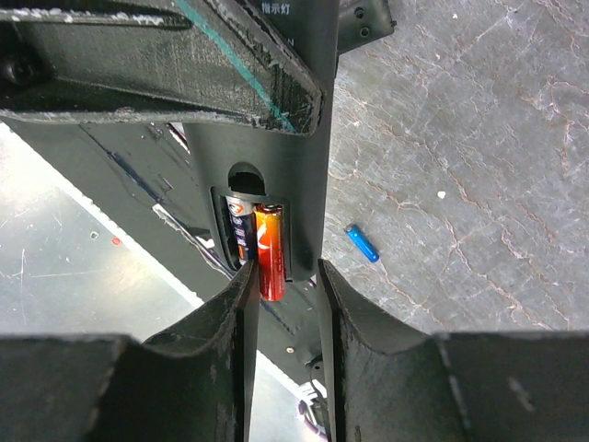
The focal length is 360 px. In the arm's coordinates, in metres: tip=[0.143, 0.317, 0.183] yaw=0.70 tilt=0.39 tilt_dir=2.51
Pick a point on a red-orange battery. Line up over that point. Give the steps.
Red-orange battery: pixel (268, 249)
Where the gripper would land: (287, 265)
Gap right in the picture ≈ -0.007 m
Gap up in the picture ≈ 0.015 m
Picture right, in the arm's axes = (cos(yaw), sin(yaw)) = (cos(0.70), sin(0.70)) = (0.765, 0.644)
Picture up, in the arm's axes = (-sin(yaw), cos(yaw)) = (-0.644, 0.765)
Move = gap right × picture right + gap up × picture up = -0.007 × (0.765, 0.644) + 0.015 × (-0.644, 0.765) = (-0.015, 0.007) m
Target = tip + move = (0.143, 0.317) + (-0.015, 0.007) = (0.128, 0.324) m
Length of the move = √((-0.015)² + 0.007²) = 0.017 m
Lined up before moving (within 0.02 m)? 0.017 < 0.02, so yes
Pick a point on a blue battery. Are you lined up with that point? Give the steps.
Blue battery: pixel (362, 243)
Where the gripper would land: (287, 265)
Gap right in the picture ≈ 0.052 m
Gap up in the picture ≈ -0.090 m, after correcting for the viewing angle (in raw pixels, the point is above the landing spot)
Picture right, in the arm's axes = (cos(yaw), sin(yaw)) = (cos(0.70), sin(0.70)) = (0.765, 0.644)
Picture up, in the arm's axes = (-sin(yaw), cos(yaw)) = (-0.644, 0.765)
Move = gap right × picture right + gap up × picture up = 0.052 × (0.765, 0.644) + (-0.090) × (-0.644, 0.765) = (0.098, -0.035) m
Target = tip + move = (0.143, 0.317) + (0.098, -0.035) = (0.241, 0.282) m
Length of the move = √(0.098² + (-0.035)²) = 0.104 m
Lined up (within 0.02 m)? 0.104 ≥ 0.02, so no
